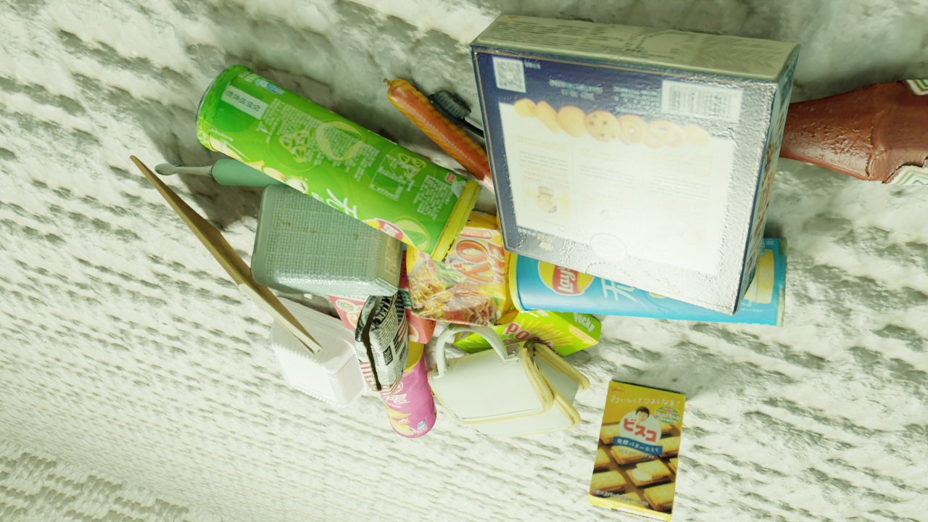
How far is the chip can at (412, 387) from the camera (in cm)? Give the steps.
Opposite edges: (409, 342), (426, 433)
True span parallel to the image plane ≈ 12.1 cm
Span in the image = √((426 - 409)² + (433 - 342)²) = 93 px
Focal length ≈ 670 px
Distance = focal length × true span / span in the image = 670 × 12.1 / 93 = 87.2 cm
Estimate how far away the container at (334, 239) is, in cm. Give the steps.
Opposite edges: (255, 234), (401, 257)
True span parallel to the image plane ≈ 13.4 cm
Span in the image = √((401 - 255)² + (257 - 234)²) = 148 px
Distance = focal length × true span / span in the image = 670 × 13.4 / 148 = 60.7 cm
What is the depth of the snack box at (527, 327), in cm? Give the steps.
Opposite edges: (457, 335), (599, 339)
True span parallel to the image plane ≈ 15.4 cm
Span in the image = √((599 - 457)² + (339 - 335)²) = 142 px
Distance = focal length × true span / span in the image = 670 × 15.4 / 142 = 72.7 cm
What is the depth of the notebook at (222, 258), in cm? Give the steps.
Opposite edges: (135, 156), (313, 353)
True span parallel to the image plane ≈ 25.4 cm
Span in the image = √((313 - 135)² + (353 - 156)²) = 266 px
Distance = focal length × true span / span in the image = 670 × 25.4 / 266 = 64.0 cm
